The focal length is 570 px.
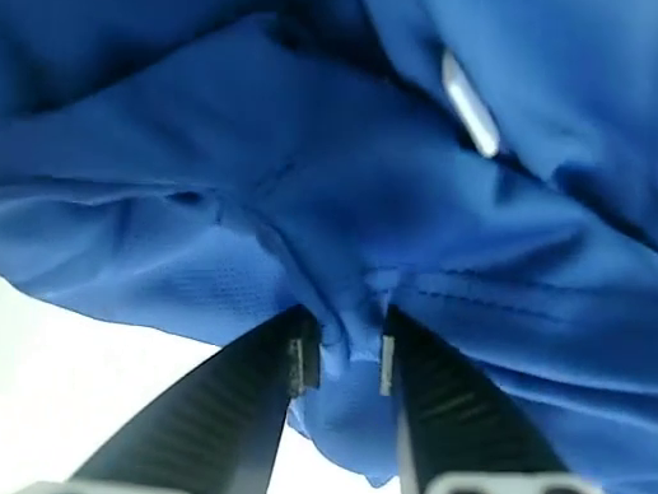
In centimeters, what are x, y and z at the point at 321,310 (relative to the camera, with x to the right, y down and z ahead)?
(-0.2, 1.4, 13.2)

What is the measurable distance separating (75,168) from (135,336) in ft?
0.22

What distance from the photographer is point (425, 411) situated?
0.326 ft

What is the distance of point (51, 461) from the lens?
19.8 centimetres

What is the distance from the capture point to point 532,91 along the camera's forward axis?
0.11 metres

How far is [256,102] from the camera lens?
4.60 inches

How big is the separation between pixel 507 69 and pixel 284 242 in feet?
0.19

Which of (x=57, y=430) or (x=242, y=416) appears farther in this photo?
(x=57, y=430)

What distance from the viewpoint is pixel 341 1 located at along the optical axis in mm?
112

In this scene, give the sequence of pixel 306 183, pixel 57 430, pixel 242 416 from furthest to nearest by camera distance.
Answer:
pixel 57 430, pixel 306 183, pixel 242 416

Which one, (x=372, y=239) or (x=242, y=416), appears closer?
(x=242, y=416)

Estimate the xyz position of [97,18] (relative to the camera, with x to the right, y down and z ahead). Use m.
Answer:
(-0.045, -0.045, 0.114)

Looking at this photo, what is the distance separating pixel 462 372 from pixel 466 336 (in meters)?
0.02

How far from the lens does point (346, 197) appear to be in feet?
0.40

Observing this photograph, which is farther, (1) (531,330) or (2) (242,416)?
(1) (531,330)

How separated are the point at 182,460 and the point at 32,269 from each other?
67 millimetres

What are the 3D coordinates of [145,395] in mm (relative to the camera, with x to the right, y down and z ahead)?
(-56, 46, 179)

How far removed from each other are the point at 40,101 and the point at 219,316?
2.39 inches

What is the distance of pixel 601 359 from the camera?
0.12 m

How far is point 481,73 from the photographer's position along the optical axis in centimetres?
10.8

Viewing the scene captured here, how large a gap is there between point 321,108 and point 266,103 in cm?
1.1

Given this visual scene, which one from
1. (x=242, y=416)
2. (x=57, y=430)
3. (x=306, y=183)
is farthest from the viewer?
(x=57, y=430)

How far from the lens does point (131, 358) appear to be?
0.17m
